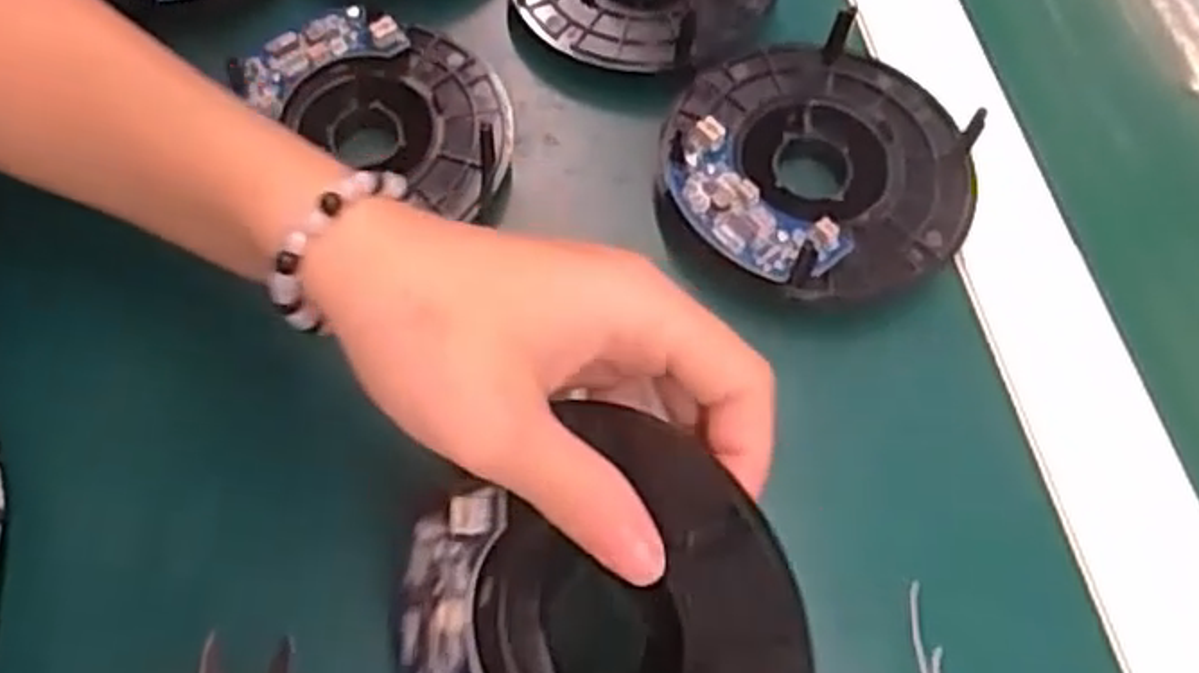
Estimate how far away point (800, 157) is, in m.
0.355
